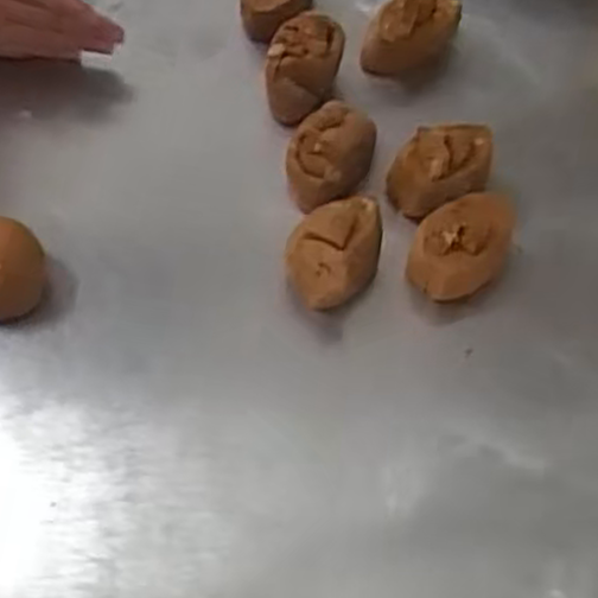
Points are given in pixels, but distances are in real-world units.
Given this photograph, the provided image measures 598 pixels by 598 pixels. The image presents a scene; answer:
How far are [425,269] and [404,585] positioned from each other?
173 millimetres

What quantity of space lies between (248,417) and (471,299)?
14.9 centimetres

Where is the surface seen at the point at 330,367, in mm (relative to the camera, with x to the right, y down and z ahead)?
(18, 38, 535)

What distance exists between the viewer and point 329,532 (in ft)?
1.56

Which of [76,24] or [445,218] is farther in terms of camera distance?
[76,24]

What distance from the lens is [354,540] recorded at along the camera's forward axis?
475mm

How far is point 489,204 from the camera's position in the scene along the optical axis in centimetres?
53.8

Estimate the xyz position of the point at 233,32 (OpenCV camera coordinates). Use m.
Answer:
(-0.046, -0.188, 0.656)

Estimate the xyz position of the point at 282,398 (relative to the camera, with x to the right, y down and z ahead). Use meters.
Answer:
(-0.009, 0.054, 0.520)

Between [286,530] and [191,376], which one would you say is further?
[191,376]

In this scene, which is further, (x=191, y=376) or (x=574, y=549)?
(x=191, y=376)

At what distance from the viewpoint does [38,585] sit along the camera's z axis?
0.46 metres

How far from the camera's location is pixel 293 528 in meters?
0.48

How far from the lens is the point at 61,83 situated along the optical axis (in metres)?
0.64

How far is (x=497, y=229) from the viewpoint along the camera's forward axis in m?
0.53

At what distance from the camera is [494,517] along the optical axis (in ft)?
1.58

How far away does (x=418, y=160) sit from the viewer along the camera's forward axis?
55.8 cm

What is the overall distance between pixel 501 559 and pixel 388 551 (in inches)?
2.17

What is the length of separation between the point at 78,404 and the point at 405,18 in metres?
0.32

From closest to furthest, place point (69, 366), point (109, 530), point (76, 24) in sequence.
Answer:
point (109, 530) → point (69, 366) → point (76, 24)

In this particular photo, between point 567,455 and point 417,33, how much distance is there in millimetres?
289

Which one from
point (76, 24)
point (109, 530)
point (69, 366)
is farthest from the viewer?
point (76, 24)

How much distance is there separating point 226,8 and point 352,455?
32.8 cm
